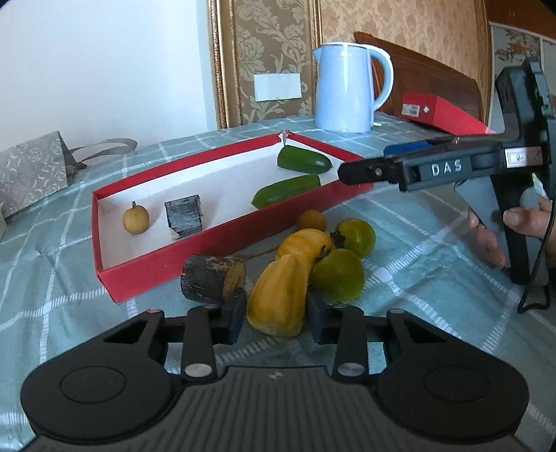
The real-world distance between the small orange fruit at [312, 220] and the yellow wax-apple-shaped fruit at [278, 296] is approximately 4 inches.
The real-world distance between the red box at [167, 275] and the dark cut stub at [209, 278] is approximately 2 inches.
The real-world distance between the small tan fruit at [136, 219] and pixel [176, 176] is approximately 5 inches.
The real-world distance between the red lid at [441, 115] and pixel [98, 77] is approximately 40 inches.
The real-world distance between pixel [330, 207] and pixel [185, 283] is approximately 7 inches.
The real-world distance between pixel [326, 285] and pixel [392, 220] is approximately 6 inches.
